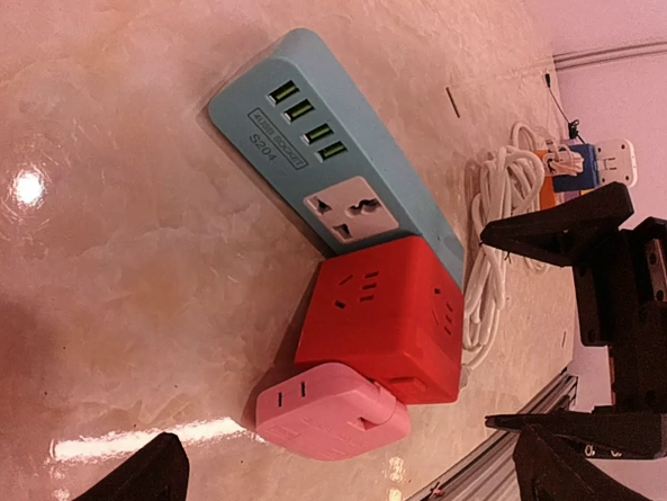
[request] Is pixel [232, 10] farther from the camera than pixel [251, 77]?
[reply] Yep
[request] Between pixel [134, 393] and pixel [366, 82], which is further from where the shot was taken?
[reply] pixel [366, 82]
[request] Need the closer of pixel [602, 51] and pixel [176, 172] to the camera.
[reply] Pixel [176, 172], by the look of it.
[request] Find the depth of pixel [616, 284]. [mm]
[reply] That's 169 millimetres.
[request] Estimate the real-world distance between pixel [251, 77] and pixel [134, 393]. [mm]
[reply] I get 130 millimetres.
